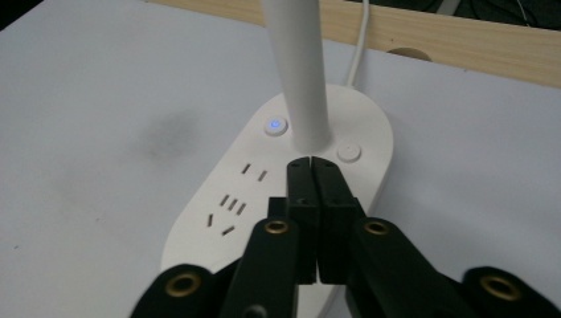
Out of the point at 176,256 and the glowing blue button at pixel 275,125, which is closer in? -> point at 176,256
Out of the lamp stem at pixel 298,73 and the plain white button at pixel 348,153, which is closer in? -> lamp stem
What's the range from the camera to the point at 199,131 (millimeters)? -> 244
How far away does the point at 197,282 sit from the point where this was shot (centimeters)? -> 5.6
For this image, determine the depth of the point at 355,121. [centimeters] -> 18.3
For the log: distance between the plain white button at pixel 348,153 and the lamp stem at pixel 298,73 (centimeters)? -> 6.4
